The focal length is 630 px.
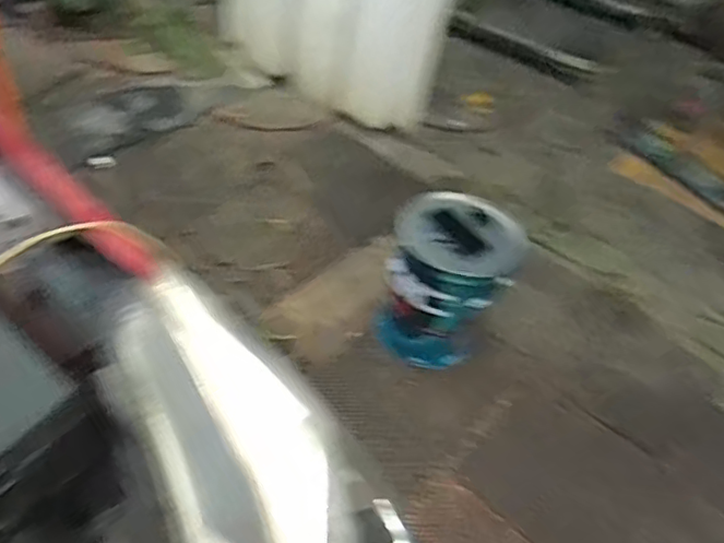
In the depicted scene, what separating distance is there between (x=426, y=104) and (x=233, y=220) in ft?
3.040

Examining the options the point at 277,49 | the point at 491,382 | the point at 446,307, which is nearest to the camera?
the point at 446,307

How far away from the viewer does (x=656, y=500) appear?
159.3 cm

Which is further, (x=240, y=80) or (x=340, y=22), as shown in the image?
(x=240, y=80)

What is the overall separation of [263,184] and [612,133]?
4.528ft

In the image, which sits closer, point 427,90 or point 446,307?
point 446,307

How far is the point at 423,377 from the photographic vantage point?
1711 mm

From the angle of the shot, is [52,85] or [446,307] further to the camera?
[52,85]

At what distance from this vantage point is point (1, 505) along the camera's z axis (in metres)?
0.439

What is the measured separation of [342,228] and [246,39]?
2.755 feet

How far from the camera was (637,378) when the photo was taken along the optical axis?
182.6 centimetres

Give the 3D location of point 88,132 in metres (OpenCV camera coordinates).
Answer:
(-0.961, -0.489, 2.172)

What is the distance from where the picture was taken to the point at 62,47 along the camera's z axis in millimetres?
2335

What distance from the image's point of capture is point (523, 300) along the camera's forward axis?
1.865 meters

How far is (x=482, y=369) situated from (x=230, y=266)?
31.69 inches

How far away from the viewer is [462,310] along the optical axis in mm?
1559

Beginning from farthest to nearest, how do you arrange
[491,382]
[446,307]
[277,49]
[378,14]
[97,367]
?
[277,49], [378,14], [491,382], [446,307], [97,367]

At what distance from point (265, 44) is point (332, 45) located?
11.77 inches

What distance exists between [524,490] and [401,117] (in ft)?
4.582

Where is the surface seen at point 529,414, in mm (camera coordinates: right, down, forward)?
(432, 379, 1702)

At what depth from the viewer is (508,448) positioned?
63.73 inches

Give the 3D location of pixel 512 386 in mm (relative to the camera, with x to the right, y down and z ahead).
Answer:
(401, 314, 1757)

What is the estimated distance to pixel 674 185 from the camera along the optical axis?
2.610 m
